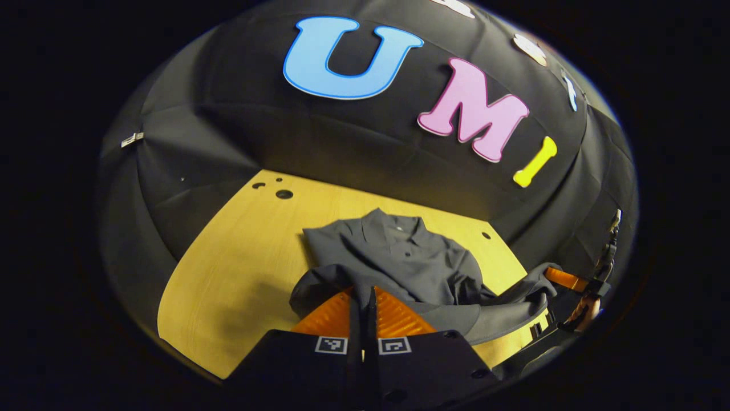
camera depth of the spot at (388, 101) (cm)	39.6
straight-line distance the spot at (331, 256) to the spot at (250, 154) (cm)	50.0
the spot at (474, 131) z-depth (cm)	43.5
